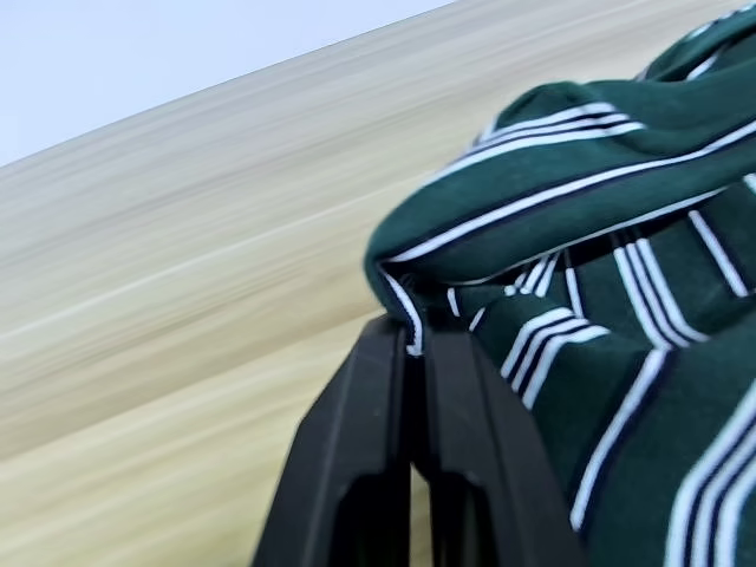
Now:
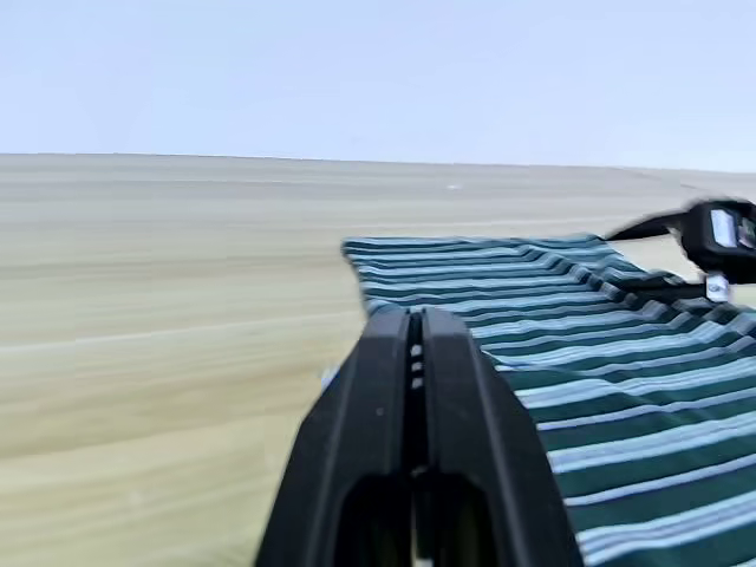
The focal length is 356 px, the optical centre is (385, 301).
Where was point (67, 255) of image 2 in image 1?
[191, 169]
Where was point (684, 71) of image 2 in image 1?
out of view
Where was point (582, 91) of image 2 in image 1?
out of view
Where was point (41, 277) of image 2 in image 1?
[180, 194]
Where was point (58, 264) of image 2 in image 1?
[187, 178]
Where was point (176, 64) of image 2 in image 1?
out of view
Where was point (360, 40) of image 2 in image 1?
out of view
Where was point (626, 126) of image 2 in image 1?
out of view
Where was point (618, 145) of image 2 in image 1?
out of view
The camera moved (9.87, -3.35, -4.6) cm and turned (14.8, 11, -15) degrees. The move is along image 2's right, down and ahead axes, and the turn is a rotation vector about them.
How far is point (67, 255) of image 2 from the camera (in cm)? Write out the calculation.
In image 1: (191, 169)
Lens distortion: small
Corrected for the turn = (191, 169) rotated by (-14.8, -11, 15) degrees = (145, 201)
Shift in x = 145 - 67 = 78 px
Pixels from centre = 145 - 385 = -240 px
Depth = (focal length * move right - pixels from centre * move ahead) / shift = (356 * 9.87 - (-240) * (-4.6)) / 78 = (3513.72 - 1104) / 78 = 2409.72 / 78 = 30.9 cm
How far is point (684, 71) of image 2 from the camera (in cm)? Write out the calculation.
In image 1: out of view, so can't triangulate
Depth by eye: about 68.6 cm
